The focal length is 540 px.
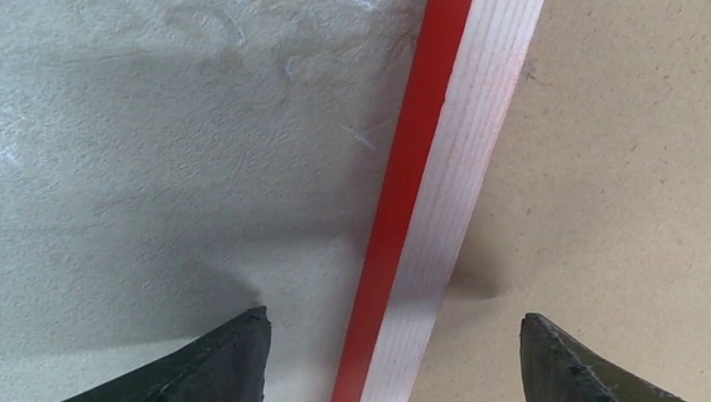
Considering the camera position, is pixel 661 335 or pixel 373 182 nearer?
pixel 373 182

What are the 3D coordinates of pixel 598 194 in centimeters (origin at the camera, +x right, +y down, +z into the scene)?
(7.3, -0.2, 15.5)

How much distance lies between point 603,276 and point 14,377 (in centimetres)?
17.2

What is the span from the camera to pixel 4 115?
0.111 meters

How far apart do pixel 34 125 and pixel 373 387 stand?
10.6cm

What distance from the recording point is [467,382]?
0.188m

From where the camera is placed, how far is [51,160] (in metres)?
0.117

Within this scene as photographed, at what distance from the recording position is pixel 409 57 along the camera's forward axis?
4.86 inches

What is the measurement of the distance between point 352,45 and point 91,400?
8.2 centimetres

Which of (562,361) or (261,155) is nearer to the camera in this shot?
(562,361)

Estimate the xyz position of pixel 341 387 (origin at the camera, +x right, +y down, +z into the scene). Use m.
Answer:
(-0.004, 0.059, 0.170)

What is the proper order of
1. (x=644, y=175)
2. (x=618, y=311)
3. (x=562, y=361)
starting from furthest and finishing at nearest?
1. (x=618, y=311)
2. (x=644, y=175)
3. (x=562, y=361)

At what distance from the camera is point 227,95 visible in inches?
4.66

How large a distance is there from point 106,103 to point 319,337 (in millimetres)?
85

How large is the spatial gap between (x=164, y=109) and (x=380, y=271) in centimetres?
6.4

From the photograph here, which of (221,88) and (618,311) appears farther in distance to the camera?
(618,311)

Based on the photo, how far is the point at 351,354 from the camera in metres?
0.162

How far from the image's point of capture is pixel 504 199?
14.6 cm

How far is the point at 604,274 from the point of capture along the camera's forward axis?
0.571ft

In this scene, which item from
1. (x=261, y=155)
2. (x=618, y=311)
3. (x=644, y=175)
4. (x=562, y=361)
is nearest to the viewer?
(x=562, y=361)

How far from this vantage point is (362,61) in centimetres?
12.2

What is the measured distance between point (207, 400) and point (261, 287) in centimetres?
4.5

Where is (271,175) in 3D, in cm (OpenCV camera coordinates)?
(-1.9, -0.6, 13.0)
